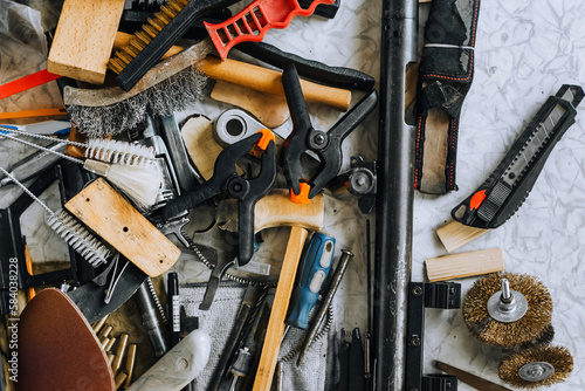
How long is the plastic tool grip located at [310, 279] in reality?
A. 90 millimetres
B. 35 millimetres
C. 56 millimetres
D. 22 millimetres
A
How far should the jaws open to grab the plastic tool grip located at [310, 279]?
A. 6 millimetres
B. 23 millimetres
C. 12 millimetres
B
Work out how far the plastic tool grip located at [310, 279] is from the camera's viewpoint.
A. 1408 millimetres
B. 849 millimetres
B
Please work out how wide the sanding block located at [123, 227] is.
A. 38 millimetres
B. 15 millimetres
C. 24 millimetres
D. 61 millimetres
A
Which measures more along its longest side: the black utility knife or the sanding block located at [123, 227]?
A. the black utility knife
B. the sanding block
A
